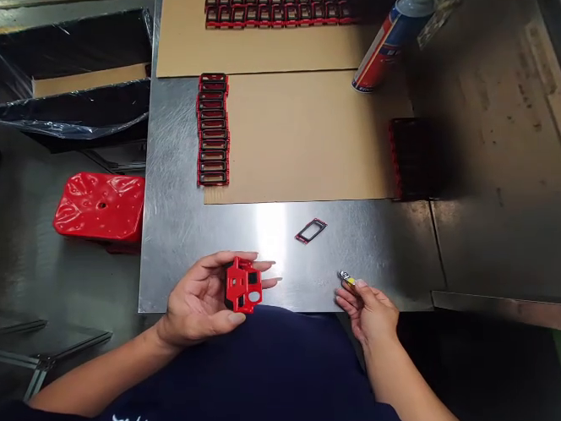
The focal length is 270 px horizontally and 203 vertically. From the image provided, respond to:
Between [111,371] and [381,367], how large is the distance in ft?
1.160

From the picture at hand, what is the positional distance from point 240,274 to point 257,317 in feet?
0.565

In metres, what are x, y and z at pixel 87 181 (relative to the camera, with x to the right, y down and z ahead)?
(-0.677, -0.139, 0.859)

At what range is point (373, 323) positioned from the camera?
425 mm

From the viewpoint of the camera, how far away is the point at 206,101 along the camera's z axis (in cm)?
59.3

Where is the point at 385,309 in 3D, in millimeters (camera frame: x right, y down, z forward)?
(163, 208, 438)

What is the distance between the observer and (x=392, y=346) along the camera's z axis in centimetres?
40.2

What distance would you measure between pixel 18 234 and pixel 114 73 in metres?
1.283

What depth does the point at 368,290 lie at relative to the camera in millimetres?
458

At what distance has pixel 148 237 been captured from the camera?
1.658 feet

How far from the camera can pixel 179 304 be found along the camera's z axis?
22.9cm

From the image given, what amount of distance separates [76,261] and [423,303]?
5.200 ft

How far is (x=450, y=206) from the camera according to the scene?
0.542m

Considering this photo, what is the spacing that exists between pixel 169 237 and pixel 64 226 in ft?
1.997

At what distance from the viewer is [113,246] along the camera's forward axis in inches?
51.64

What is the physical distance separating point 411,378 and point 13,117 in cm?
121.5

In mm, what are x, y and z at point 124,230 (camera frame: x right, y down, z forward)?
(-537, 88, 844)

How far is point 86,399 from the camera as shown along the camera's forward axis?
0.663 ft
